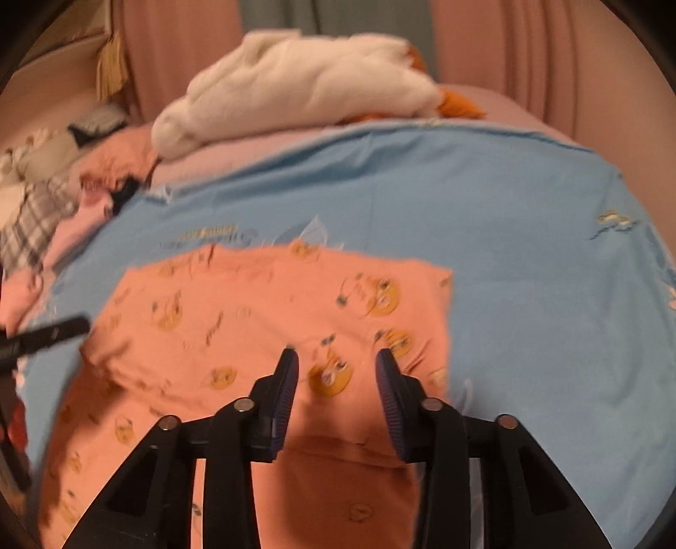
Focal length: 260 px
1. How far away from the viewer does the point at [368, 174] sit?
321 millimeters
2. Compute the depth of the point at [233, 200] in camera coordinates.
352 millimeters
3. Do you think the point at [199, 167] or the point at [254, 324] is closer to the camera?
the point at [254, 324]
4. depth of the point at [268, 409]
77 millimeters
